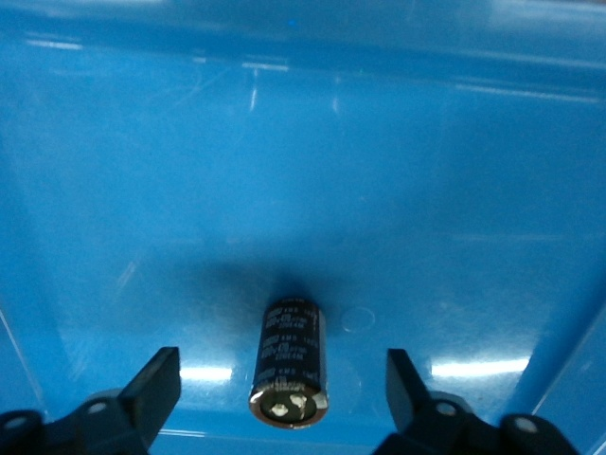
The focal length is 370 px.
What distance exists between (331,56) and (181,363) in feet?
0.539

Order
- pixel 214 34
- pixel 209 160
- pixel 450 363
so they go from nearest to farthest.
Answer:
1. pixel 214 34
2. pixel 209 160
3. pixel 450 363

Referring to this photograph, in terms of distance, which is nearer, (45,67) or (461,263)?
(45,67)

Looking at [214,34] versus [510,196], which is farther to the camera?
[510,196]

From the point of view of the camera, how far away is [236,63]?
0.118 metres

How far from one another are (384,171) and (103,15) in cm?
10.4

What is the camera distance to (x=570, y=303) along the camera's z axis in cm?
17.1

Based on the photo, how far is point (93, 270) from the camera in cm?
16.2

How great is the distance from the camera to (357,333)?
18.1 centimetres

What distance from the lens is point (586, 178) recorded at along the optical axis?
0.139 meters

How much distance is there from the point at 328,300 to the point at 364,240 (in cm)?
3.6

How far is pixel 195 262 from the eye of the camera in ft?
0.524

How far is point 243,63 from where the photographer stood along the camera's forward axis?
0.119 meters

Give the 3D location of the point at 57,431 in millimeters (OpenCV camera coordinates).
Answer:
(-70, 56, 102)

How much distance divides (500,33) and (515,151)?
4.2cm

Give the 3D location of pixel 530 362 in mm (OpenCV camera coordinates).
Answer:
(119, 69, 192)

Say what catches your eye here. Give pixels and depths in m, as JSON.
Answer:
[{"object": "capacitor", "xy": [289, 364], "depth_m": 0.138}]

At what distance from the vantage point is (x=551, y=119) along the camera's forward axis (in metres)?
0.128
